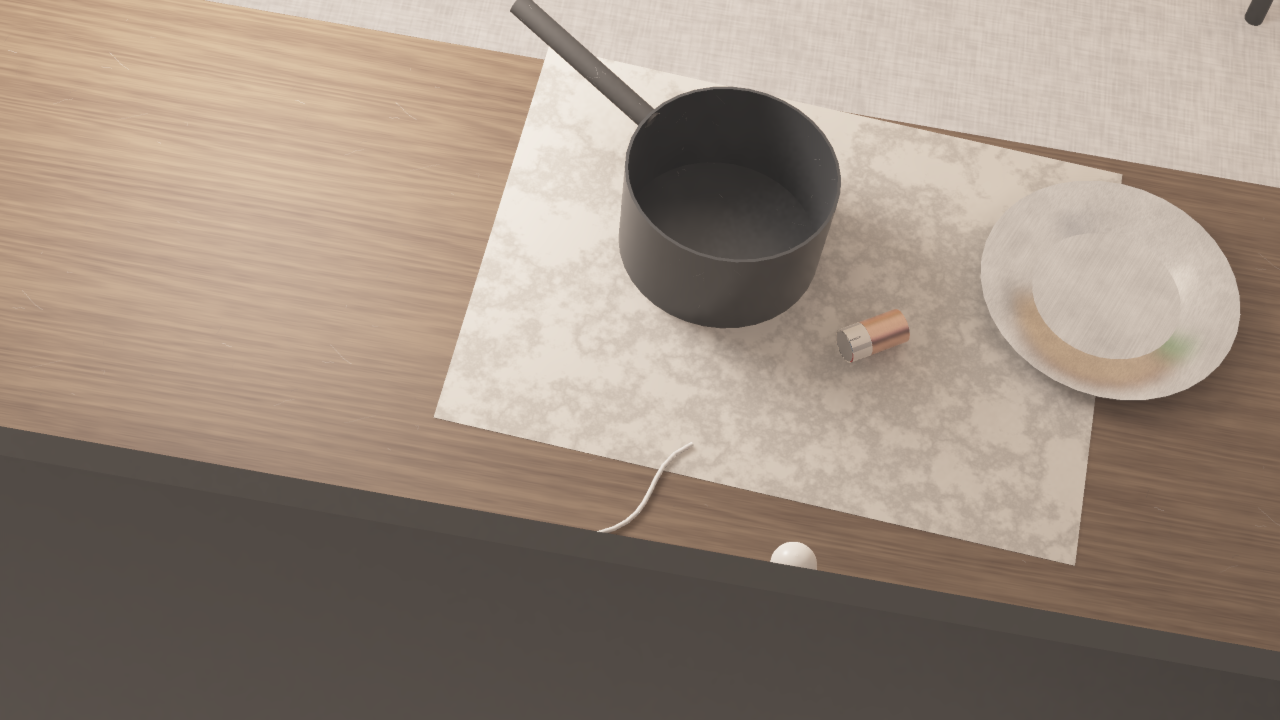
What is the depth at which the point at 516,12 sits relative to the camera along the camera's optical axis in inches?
81.12

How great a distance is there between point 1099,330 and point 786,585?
816 millimetres

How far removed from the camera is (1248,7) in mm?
3191

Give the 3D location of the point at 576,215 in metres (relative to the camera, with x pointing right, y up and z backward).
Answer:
(-0.061, 0.139, -2.111)

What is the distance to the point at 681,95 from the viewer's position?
2.05 metres

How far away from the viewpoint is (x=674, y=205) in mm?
2122

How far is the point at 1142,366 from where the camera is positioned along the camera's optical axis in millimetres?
2065

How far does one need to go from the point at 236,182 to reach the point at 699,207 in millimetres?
445

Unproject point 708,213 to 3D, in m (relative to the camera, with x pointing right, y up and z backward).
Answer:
(0.066, 0.142, -2.120)

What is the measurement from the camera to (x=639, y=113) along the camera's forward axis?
2038 mm

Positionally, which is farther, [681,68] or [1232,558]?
[681,68]

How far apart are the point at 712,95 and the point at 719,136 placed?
63mm

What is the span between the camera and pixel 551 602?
56.17 inches

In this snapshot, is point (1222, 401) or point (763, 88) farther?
point (763, 88)

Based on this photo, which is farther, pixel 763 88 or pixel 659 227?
pixel 763 88

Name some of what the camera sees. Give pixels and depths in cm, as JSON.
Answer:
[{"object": "battery", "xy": [872, 335], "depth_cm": 202.9}, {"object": "plate", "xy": [1110, 290], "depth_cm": 211.3}]

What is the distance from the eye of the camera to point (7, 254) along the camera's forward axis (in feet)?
6.67

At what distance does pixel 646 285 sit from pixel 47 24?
2.177ft
